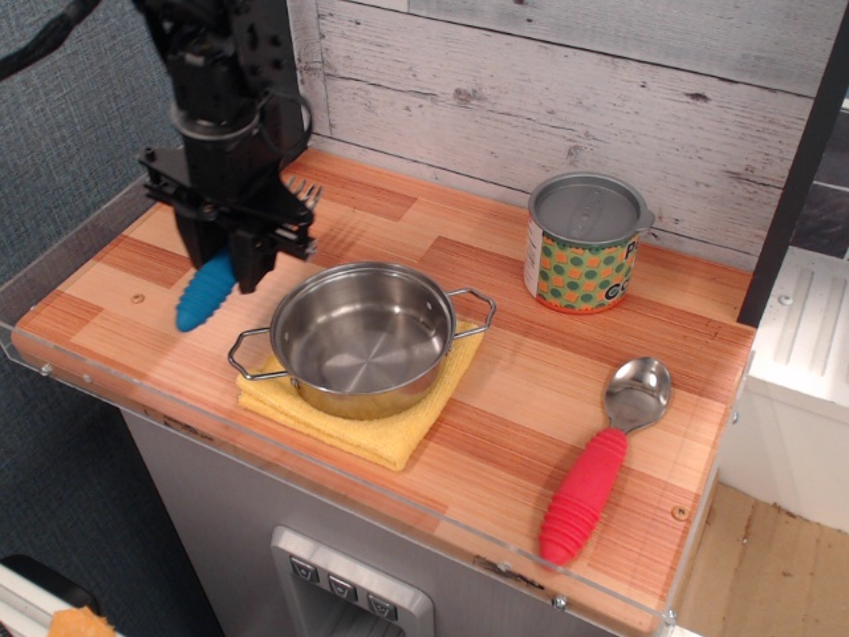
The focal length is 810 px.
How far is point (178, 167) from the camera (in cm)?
42.3
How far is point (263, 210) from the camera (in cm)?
40.9
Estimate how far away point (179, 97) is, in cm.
36.8
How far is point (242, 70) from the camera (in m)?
0.352
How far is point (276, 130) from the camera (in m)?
0.419
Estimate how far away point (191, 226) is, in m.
0.431
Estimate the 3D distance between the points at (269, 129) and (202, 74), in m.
0.060
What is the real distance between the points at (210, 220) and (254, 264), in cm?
3.5
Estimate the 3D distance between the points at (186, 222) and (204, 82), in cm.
9.5
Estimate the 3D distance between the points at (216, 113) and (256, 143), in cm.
3.7
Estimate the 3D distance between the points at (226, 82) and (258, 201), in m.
0.072
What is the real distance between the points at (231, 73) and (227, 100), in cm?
1.3
